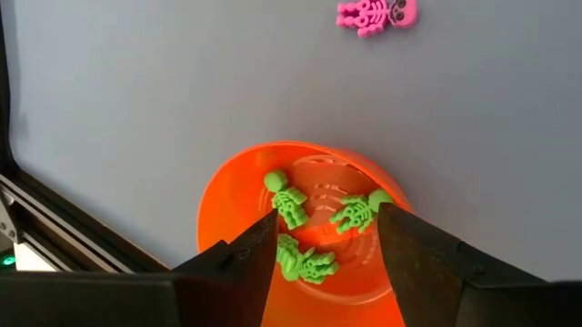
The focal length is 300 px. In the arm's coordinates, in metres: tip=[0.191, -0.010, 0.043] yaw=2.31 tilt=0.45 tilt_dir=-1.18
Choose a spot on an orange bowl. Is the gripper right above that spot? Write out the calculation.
Orange bowl: at (330, 173)
Where the gripper would land: (354, 184)
Error right in the image ≈ -0.013 m
Error up in the image ≈ 0.005 m
Image right, in the arm's axes = (cos(yaw), sin(yaw)) = (cos(2.31), sin(2.31)) = (-0.674, 0.739)
Image up, in the arm's axes = (-sin(yaw), cos(yaw)) = (-0.739, -0.674)
Move = error right * image right + error up * image up = -0.013 * (-0.674, 0.739) + 0.005 * (-0.739, -0.674) = (0.005, -0.013) m
Target = tip + move = (0.191, -0.010) + (0.005, -0.013) = (0.196, -0.023) m
Length of the move = sqrt(0.005^2 + (-0.013)^2) = 0.014 m
Lined up (within 0.02 m)? 0.014 < 0.02, so yes
